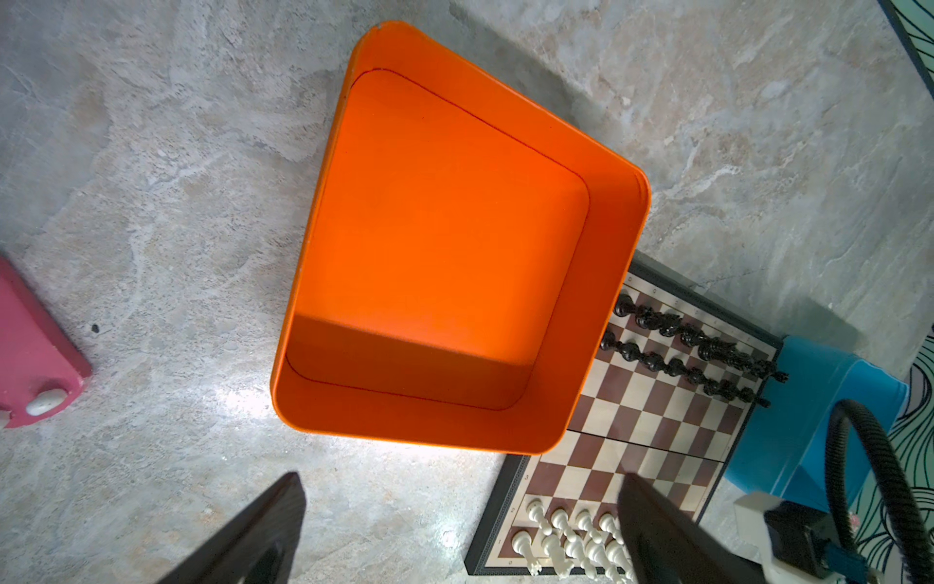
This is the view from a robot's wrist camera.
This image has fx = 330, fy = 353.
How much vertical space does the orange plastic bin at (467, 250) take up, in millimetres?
around 50 millimetres
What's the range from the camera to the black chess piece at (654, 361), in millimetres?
around 289 millimetres
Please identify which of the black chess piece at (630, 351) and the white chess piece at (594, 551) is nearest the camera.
the black chess piece
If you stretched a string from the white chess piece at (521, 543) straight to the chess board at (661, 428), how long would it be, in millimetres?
around 171 millimetres
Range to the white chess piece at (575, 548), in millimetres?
around 309 millimetres
